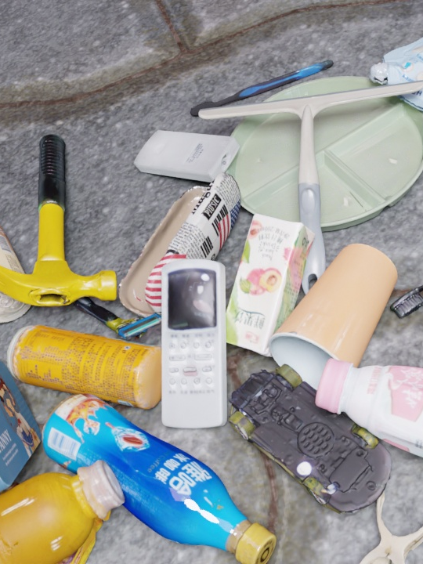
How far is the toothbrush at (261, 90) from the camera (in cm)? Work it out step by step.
Opposite edges: (190, 112), (333, 62)
Physical size parallel to the image plane ≈ 18.9 cm
Size in the image = √((333 - 190)² + (112 - 62)²) = 151 px
Focal length ≈ 720 px
Depth = focal length × physical size / size in the image = 720 × 18.9 / 151 = 90.1 cm
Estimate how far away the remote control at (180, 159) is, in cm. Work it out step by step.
Opposite edges: (139, 152), (232, 160)
Physical size parallel to the image plane ≈ 10.8 cm
Size in the image = √((232 - 139)² + (160 - 152)²) = 93 px
Depth = focal length × physical size / size in the image = 720 × 10.8 / 93 = 83.6 cm
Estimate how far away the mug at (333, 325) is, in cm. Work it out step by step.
Opposite edges: (389, 257), (297, 373)
Physical size parallel to the image plane ≈ 13.1 cm
Size in the image = √((389 - 297)² + (373 - 257)²) = 148 px
Depth = focal length × physical size / size in the image = 720 × 13.1 / 148 = 63.7 cm
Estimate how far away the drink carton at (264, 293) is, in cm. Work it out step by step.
Opposite edges: (285, 220), (248, 349)
Physical size parallel to the image plane ≈ 12.4 cm
Size in the image = √((285 - 248)² + (349 - 220)²) = 134 px
Depth = focal length × physical size / size in the image = 720 × 12.4 / 134 = 66.6 cm
